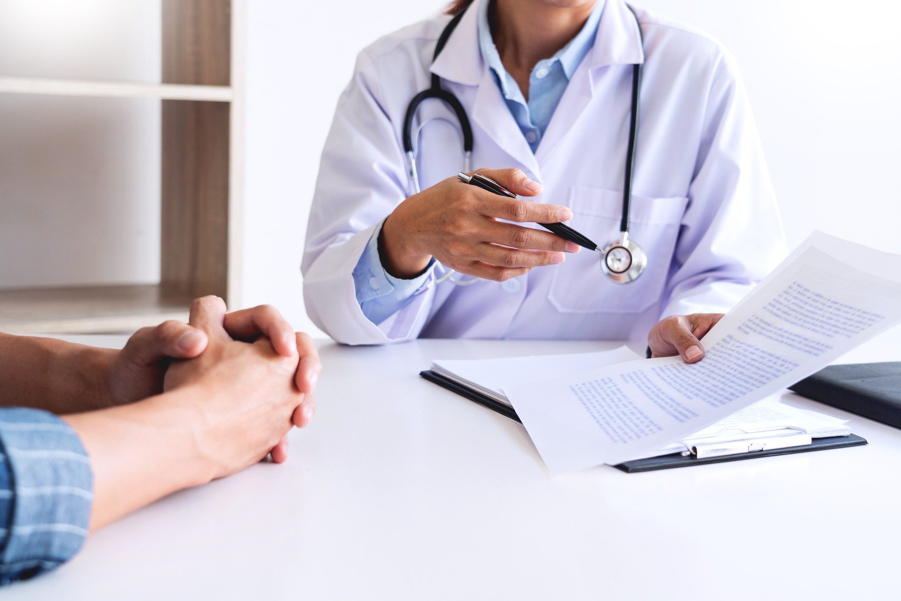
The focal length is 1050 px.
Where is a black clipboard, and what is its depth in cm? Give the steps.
Position in the image: (653, 460)
Endpoints: (419, 373), (866, 442)
Span in the image = sqrt((866 - 419)**2 + (442 - 373)**2) = 452 px
Real span ~ 33.6 cm
Depth = focal length * real span / span in the image = 1050 * 33.6 / 452 = 78.1 cm
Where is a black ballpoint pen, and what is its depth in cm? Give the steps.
Position in the image: (552, 227)
Endpoints: (459, 173), (601, 252)
Span in the image = sqrt((601 - 459)**2 + (252 - 173)**2) = 162 px
Real span ~ 13.6 cm
Depth = focal length * real span / span in the image = 1050 * 13.6 / 162 = 88.1 cm
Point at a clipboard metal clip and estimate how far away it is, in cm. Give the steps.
Position in the image: (749, 445)
Endpoints: (683, 453), (812, 439)
Span in the image = sqrt((812 - 683)**2 + (453 - 439)**2) = 130 px
Real span ~ 9.3 cm
Depth = focal length * real span / span in the image = 1050 * 9.3 / 130 = 75.1 cm
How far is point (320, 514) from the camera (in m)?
0.645
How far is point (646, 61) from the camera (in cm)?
114.1
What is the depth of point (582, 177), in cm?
112.8
